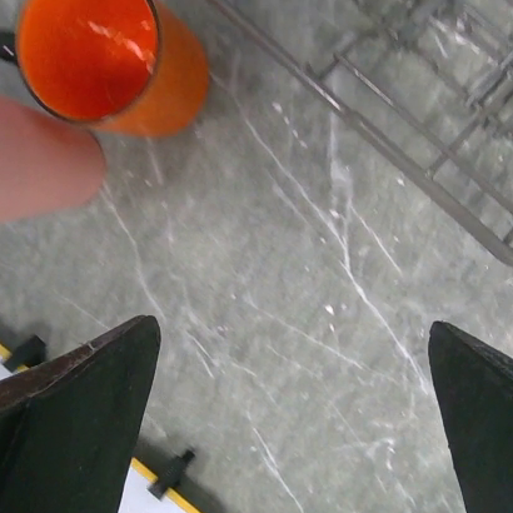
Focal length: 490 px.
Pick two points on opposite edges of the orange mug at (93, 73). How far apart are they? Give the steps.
Physical size ≈ 8.6 cm
Endpoints: (56, 114), (159, 3)
Size in pixels = √((159 - 56)² + (114 - 3)²) = 151 px
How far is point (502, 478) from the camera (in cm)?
9.5
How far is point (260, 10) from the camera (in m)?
0.33
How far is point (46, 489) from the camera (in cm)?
8.4
